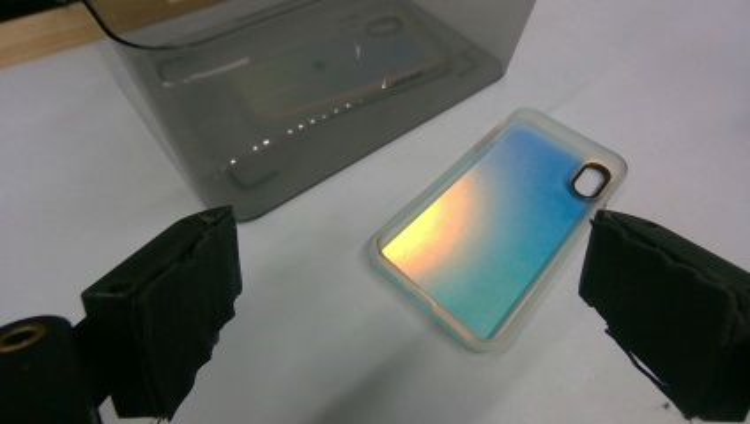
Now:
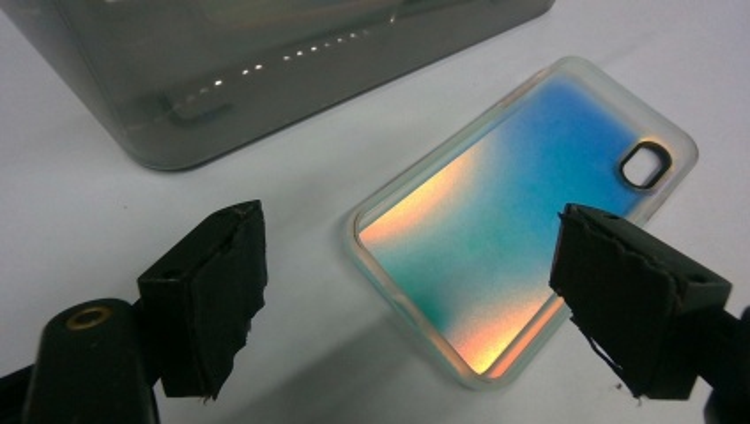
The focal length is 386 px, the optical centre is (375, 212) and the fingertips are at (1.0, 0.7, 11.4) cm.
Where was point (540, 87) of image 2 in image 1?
[503, 132]
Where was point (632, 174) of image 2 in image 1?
[582, 188]
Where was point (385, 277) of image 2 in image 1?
[405, 277]
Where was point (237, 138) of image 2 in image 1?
[285, 193]
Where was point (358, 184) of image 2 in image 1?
[377, 215]
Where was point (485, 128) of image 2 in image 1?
[466, 165]
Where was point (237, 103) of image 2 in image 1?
[280, 168]
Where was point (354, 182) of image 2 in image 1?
[374, 214]
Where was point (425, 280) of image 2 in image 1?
[435, 276]
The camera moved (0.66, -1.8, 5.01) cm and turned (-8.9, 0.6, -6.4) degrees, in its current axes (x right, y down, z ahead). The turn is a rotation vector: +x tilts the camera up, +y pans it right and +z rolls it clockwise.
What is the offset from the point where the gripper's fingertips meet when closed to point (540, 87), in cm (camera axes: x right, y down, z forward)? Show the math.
In image 1: (503, 132)
Lens distortion: small
Without the rotation = (503, 132) rotated by (8.9, -0.6, 6.4) degrees = (516, 83)
Shift in x = 516 - 540 = -24 px
Pixels from centre = 516 - 375 = 141 px
Depth = (focal length * move right - pixels from centre * move ahead) / shift = (386 * 0.66 - 141 * 5.01) / (-24) = (254.76 - 706.41) / (-24) = -451.65 / (-24) = 18.8 cm
Right of the camera = (x - centre x) * depth / focal length = (540 - 375) * 18.8 / 386 = 8.0 cm
Down from the camera = (y - centre y) * depth / focal length = (87 - 212) * 18.8 / 386 = -6.1 cm
From the fingertips = (right, down, depth) - fingertips = (8.0, -6.1, 18.8) - (1.0, 0.7, 11.4) = (7.0, -6.8, 7.4) cm
Is that point where the fingertips would close? no
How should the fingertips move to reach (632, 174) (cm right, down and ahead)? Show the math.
In image 1: (582, 188)
Lens distortion: small
Without the rotation = (582, 188) rotated by (8.9, -0.6, 6.4) degrees = (585, 151)
Shift in x = 585 - 632 = -47 px
Pixels from centre = 585 - 375 = 210 px
Depth = (focal length * move right - pixels from centre * move ahead) / shift = (386 * 0.66 - 210 * 5.01) / (-47) = (254.76 - 1052.1) / (-47) = -797.34 / (-47) = 17.0 cm
Right of the camera ~ 11.5 cm
Down from the camera ~ -1.7 cm
From the fingertips = (right, down, depth) - fingertips = (11.5, -1.7, 17.0) - (1.0, 0.7, 11.4) = (10.5, -2.4, 5.6) cm
Is that point where the fingertips would close? no
